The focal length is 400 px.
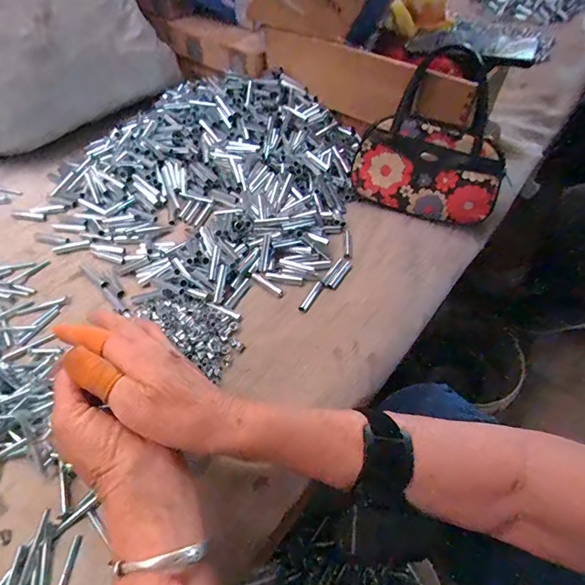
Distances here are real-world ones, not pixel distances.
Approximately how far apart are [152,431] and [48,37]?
1.783 ft

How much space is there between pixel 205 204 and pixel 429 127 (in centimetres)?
31.3

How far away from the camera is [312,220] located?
510mm

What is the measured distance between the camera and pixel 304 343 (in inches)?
16.98

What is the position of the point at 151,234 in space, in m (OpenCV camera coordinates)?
(-0.185, -0.075, 0.519)

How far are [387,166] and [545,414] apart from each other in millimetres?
958

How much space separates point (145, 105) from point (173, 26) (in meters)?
0.171

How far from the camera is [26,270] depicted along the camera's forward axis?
48.3 centimetres

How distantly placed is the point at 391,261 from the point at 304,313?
13.4 centimetres

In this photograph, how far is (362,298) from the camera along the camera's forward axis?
1.521 feet

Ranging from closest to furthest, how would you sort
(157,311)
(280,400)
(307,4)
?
(280,400) < (157,311) < (307,4)

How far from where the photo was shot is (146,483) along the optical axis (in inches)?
10.04

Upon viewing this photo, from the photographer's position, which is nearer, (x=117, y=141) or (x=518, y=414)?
(x=117, y=141)

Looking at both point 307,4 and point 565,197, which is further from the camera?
point 565,197

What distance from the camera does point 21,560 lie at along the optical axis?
0.301 meters

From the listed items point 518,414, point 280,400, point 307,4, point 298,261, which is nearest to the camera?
point 280,400

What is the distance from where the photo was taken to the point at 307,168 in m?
0.569

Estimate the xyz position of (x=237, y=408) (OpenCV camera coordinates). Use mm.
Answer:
(-39, 83, 284)

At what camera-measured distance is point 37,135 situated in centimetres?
56.4

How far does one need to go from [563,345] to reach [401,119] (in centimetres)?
82.5

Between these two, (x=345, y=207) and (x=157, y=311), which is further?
(x=345, y=207)

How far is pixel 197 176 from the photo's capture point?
58.0 cm

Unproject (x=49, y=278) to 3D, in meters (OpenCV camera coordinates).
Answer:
(-0.296, -0.016, 0.479)
